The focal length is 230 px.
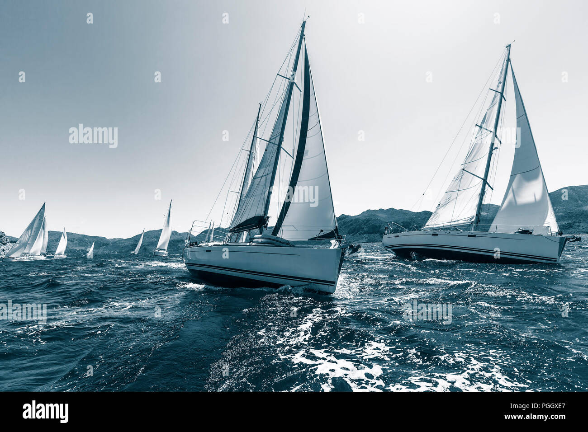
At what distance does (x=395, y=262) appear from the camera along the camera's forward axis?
22281 mm

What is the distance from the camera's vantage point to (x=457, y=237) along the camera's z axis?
62.6 ft

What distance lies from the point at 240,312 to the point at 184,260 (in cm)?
961

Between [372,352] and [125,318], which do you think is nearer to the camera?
[372,352]

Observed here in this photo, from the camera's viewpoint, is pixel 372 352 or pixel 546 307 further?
pixel 546 307

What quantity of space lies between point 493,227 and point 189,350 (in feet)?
75.2

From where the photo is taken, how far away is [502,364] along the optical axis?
4.30m

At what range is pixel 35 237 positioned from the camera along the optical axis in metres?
39.5

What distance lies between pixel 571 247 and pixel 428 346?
50.3 m

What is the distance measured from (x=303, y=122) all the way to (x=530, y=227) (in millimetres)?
18688

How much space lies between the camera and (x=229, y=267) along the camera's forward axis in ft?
37.5

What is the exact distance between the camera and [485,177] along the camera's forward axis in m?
20.6

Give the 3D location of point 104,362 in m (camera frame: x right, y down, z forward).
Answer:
(-3.91, 3.03, 4.70)

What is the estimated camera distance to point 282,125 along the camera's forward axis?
12.4m

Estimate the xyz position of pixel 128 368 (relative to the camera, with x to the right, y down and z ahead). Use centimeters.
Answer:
(-319, 294, 439)

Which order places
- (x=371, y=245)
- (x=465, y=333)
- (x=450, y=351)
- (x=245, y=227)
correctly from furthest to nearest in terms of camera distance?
1. (x=371, y=245)
2. (x=245, y=227)
3. (x=465, y=333)
4. (x=450, y=351)

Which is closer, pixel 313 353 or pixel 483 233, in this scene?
pixel 313 353

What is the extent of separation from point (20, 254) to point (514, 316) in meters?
61.2

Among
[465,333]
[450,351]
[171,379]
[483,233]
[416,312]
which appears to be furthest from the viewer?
[483,233]

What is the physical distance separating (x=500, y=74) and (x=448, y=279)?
22.0 m

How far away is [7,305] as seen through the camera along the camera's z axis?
9.83 m

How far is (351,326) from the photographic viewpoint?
6383 mm

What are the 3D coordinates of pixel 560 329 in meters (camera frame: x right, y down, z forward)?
(6.85, 2.92, 5.86)
